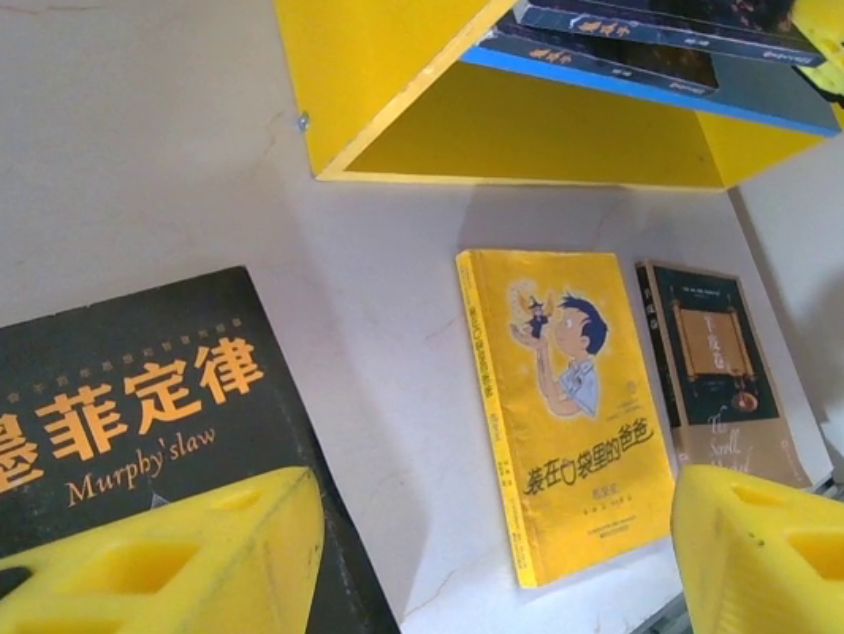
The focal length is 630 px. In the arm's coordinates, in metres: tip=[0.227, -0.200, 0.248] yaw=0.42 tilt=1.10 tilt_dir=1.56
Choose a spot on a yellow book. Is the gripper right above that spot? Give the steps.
Yellow book: at (575, 433)
Spot straight below the gripper: (133, 562)
Offset right in the picture ≈ 0.246 m
Offset up in the picture ≈ 0.084 m
Picture right, in the arm's axes = (cos(yaw), sin(yaw)) = (cos(0.42), sin(0.42)) = (0.913, 0.408)
Picture up, in the arm's axes = (-sin(yaw), cos(yaw)) = (-0.408, 0.913)
Move = offset right * picture right + offset up * picture up = 0.246 * (0.913, 0.408) + 0.084 * (-0.408, 0.913) = (0.190, 0.177) m
Goal = tip + move = (0.227, -0.200) + (0.190, 0.177) = (0.417, -0.023) m
Length of the move = sqrt(0.190^2 + 0.177^2) = 0.260 m
Lined up (within 0.02 m)? 0.260 >= 0.02, so no
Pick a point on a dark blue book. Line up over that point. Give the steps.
Dark blue book: at (661, 67)
Spot straight below the gripper: (133, 562)
Offset right in the picture ≈ 0.187 m
Offset up in the picture ≈ 0.265 m
Picture right, in the arm's axes = (cos(yaw), sin(yaw)) = (cos(0.42), sin(0.42)) = (0.913, 0.408)
Picture up, in the arm's axes = (-sin(yaw), cos(yaw)) = (-0.408, 0.913)
Move = offset right * picture right + offset up * picture up = 0.187 * (0.913, 0.408) + 0.265 * (-0.408, 0.913) = (0.063, 0.318) m
Goal = tip + move = (0.227, -0.200) + (0.063, 0.318) = (0.290, 0.118) m
Length of the move = sqrt(0.063^2 + 0.318^2) = 0.324 m
Lined up before the move (within 0.02 m)? 0.324 >= 0.02, so no
